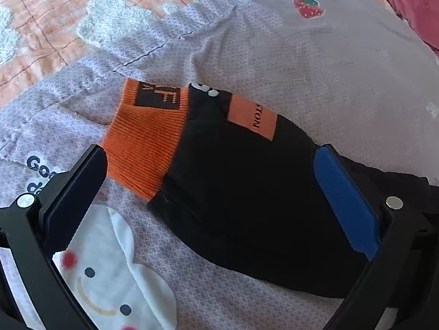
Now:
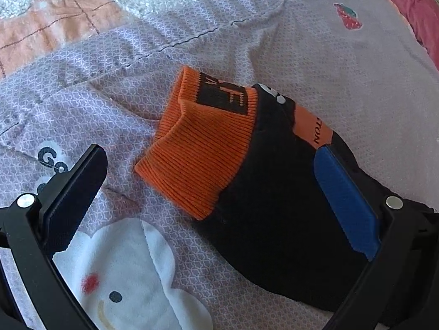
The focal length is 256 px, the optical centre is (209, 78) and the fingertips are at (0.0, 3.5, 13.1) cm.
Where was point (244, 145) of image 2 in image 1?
[177, 135]
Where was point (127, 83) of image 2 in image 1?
[88, 100]
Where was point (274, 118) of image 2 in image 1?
[205, 109]
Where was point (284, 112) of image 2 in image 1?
[215, 103]
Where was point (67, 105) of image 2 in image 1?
[44, 122]
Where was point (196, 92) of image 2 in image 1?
[134, 97]
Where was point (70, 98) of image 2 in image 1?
[46, 116]
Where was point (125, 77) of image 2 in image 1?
[87, 96]
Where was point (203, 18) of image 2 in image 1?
[153, 37]
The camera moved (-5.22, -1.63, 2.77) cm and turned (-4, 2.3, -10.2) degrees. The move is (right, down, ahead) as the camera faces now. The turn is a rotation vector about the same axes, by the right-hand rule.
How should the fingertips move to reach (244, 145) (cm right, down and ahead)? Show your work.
Match in image 1: (177, 135)
Lens distortion: small
Corrected for the turn = (177, 135) rotated by (4, -2.3, 10.2) degrees = (159, 109)
Disparity in x = 159 - 244 = -85 px
Pixels from centre = 159 - 209 = -50 px
Depth = (focal length × move right - pixels from centre × move ahead) / disparity = (256 × (-5.22) - (-50) × 2.77) / (-85) = (-1336.32 - (-138.5)) / (-85) = -1197.82 / (-85) = 14.1 cm
Right of the camera = (x - centre x) × depth / focal length = (244 - 209) × 14.1 / 256 = 1.9 cm
Down from the camera = (y - centre y) × depth / focal length = (145 - 78) × 14.1 / 256 = 3.7 cm
Offset = (right, down, depth) - fingertips = (1.9, 3.7, 14.1) - (0.0, 3.5, 13.1) = (1.9, 0.2, 1.0) cm
If I closed now, would that point be between the fingertips? maybe
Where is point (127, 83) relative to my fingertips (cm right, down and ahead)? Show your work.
Match in image 1: (88, 100)
Lens distortion: too large to triangulate
Depth ≈ 15.9 cm
Right of the camera = (x - centre x) × depth / focal length = (127 - 209) × 15.9 / 256 = -5.1 cm
Down from the camera = (y - centre y) × depth / focal length = (83 - 78) × 15.9 / 256 = 0.3 cm
Offset = (right, down, depth) - fingertips = (-5.1, 0.3, 15.9) - (0.0, 3.5, 13.1) = (-5.1, -3.2, 2.8) cm
If I closed now, would that point be between the fingertips? no
